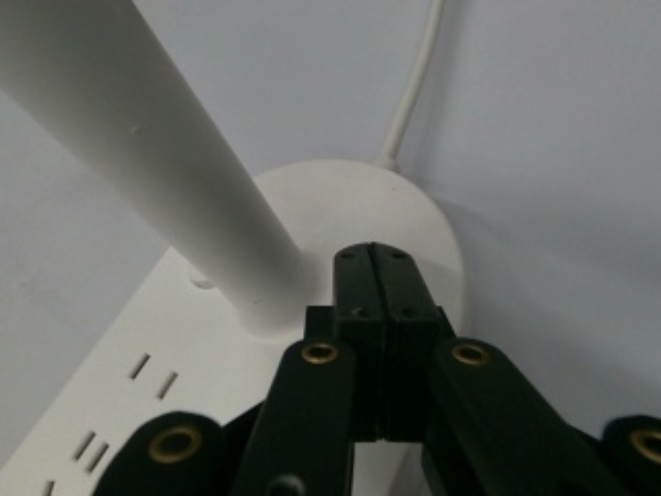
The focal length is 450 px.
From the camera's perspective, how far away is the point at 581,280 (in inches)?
5.11

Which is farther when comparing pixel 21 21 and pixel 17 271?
pixel 17 271

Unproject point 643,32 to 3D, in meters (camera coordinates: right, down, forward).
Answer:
(0.116, -0.080, 0.167)

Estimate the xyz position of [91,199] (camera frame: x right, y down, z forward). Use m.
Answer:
(-0.122, -0.025, 0.225)

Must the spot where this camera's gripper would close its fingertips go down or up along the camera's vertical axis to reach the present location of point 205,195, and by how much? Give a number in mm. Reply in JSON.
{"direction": "up", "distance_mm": 18}

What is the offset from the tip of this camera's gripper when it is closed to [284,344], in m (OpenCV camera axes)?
(-0.019, 0.016, 0.000)

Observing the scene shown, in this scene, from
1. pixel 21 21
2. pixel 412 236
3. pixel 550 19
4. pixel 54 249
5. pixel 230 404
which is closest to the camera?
pixel 21 21

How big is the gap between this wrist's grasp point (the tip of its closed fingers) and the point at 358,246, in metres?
0.009

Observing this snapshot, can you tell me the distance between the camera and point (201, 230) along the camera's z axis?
0.281 ft

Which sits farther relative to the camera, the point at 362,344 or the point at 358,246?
the point at 358,246

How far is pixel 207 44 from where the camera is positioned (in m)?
0.267

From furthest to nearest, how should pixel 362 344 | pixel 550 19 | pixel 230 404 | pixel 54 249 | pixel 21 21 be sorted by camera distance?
pixel 54 249, pixel 550 19, pixel 230 404, pixel 362 344, pixel 21 21

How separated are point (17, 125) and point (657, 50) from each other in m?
0.357

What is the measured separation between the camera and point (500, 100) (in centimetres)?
17.3

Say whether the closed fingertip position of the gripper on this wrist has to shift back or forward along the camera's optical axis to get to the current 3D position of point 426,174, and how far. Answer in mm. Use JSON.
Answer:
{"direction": "forward", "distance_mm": 54}

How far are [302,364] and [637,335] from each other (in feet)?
0.322

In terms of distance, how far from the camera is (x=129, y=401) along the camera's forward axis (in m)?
0.121

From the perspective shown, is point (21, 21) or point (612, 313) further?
point (612, 313)

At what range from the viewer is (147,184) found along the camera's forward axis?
74mm

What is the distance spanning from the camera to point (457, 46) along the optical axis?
0.643 ft

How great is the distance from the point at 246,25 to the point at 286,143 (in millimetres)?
110

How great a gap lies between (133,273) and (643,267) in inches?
7.17

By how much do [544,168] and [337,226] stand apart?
76 mm

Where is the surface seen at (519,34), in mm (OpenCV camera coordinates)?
(79, -90, 188)

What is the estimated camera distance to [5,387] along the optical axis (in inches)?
7.06

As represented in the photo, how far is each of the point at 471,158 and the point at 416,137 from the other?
2.4cm

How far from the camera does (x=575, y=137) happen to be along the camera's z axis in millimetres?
154
